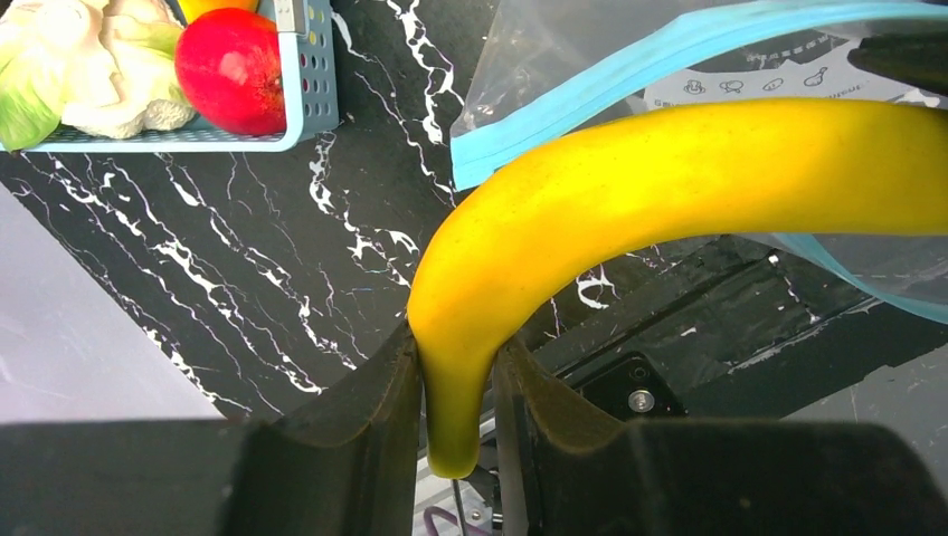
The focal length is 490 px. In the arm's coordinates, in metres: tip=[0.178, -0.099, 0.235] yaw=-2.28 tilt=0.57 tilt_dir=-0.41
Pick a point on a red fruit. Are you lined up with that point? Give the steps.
Red fruit: at (228, 49)
Spot straight below the gripper: (517, 200)
Error right in the picture ≈ -0.165 m
Error up in the picture ≈ 0.097 m
Picture right, in the arm's axes = (cos(yaw), sin(yaw)) = (cos(-2.28), sin(-2.28)) = (-0.651, -0.759)
Picture up, in the arm's axes = (-sin(yaw), cos(yaw)) = (0.759, -0.651)
Move = error right × picture right + error up × picture up = -0.165 × (-0.651, -0.759) + 0.097 × (0.759, -0.651) = (0.181, 0.062) m
Target = tip + move = (0.178, -0.099) + (0.181, 0.062) = (0.359, -0.037) m
Distance to move = √(0.181² + 0.062²) = 0.191 m
Lined up (within 0.02 m)? 0.191 ≥ 0.02, so no
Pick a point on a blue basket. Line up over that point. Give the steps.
Blue basket: at (307, 122)
Spot straight below the gripper: (517, 200)
Error right in the picture ≈ -0.131 m
Error up in the picture ≈ 0.056 m
Picture right, in the arm's axes = (cos(yaw), sin(yaw)) = (cos(-2.28), sin(-2.28)) = (-0.651, -0.759)
Picture up, in the arm's axes = (-sin(yaw), cos(yaw)) = (0.759, -0.651)
Move = error right × picture right + error up × picture up = -0.131 × (-0.651, -0.759) + 0.056 × (0.759, -0.651) = (0.128, 0.063) m
Target = tip + move = (0.178, -0.099) + (0.128, 0.063) = (0.306, -0.036) m
Distance to move = √(0.128² + 0.063²) = 0.143 m
Lined up before the move (within 0.02 m)? 0.143 ≥ 0.02, so no
